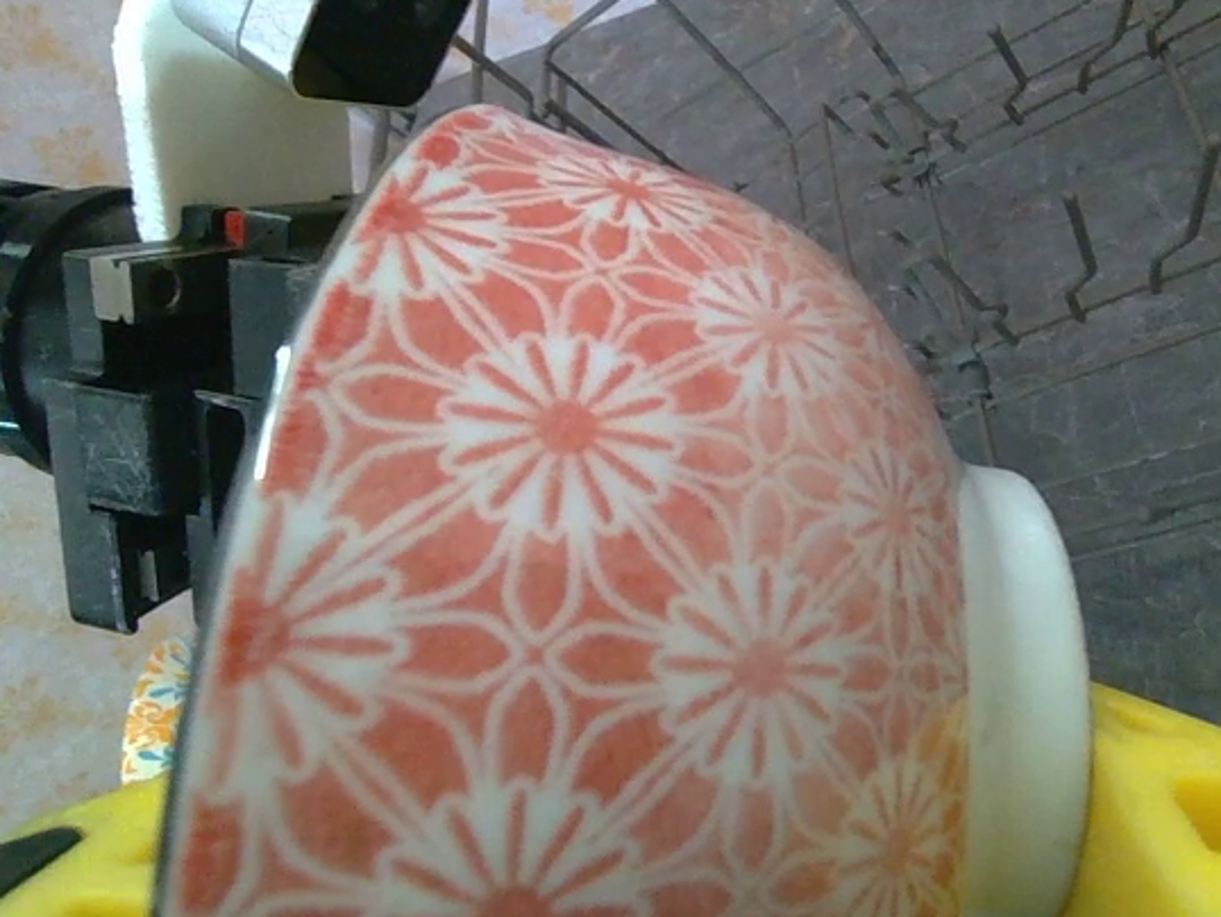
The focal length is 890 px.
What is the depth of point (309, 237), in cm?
14.5
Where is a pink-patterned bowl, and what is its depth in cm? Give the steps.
Position in the image: (613, 543)
Edges: (230, 528), (956, 528)
Span in pixels = 956 - 230 = 726 px
Real span: about 5.3 cm
Depth = focal length * real span / span in pixels = 890 * 5.3 / 726 = 6.5 cm
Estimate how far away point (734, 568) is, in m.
0.062
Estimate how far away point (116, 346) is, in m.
0.130
